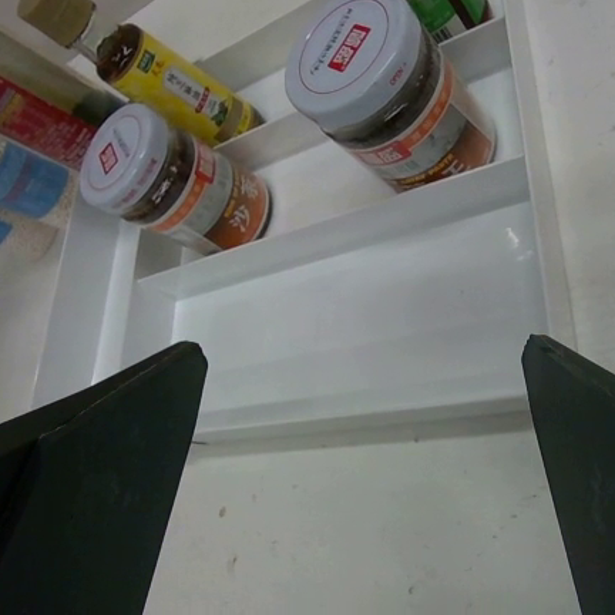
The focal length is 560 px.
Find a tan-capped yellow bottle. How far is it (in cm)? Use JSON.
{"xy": [153, 74], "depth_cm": 32.0}
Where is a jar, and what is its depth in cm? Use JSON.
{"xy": [368, 74], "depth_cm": 21.2}
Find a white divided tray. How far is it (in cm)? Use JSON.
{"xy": [380, 308], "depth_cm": 29.3}
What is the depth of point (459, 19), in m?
0.283
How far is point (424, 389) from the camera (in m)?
0.265
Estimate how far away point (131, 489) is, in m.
0.106
